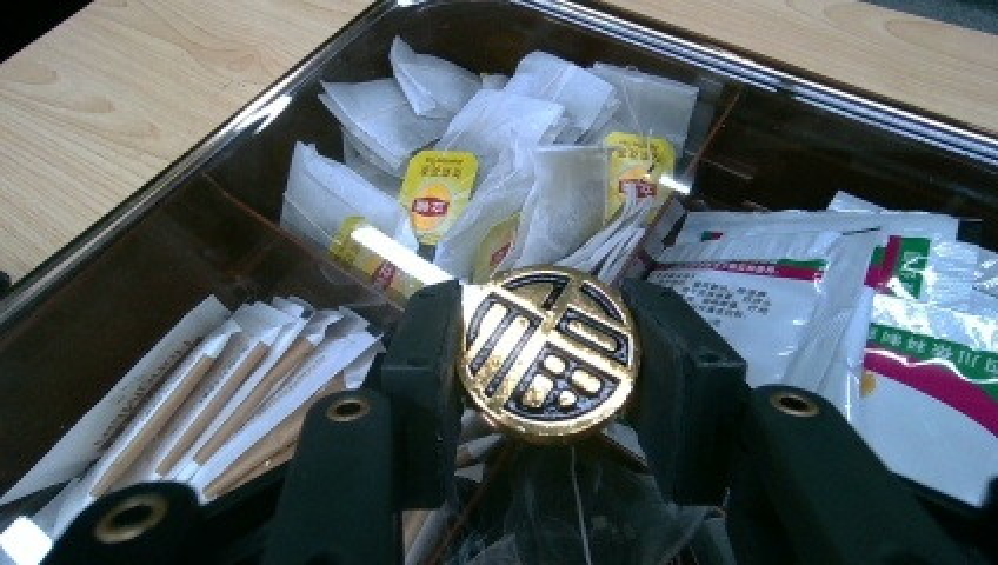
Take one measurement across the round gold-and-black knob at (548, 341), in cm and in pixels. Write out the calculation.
Actual span ≈ 3.1 cm
Endpoints: (548, 267), (548, 439)
Span in the image = 439 - 267 = 172 px
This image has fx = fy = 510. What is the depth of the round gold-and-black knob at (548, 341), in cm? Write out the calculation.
Distance from the camera = focal length × actual span / span in the image = 510 × 3.1 / 172 = 9.2 cm
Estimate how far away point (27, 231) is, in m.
0.229
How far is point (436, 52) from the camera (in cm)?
20.6
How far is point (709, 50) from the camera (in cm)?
16.5
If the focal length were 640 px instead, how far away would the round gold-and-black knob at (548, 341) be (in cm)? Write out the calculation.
Distance from the camera = focal length × actual span / span in the image = 640 × 3.1 / 172 = 11.5 cm
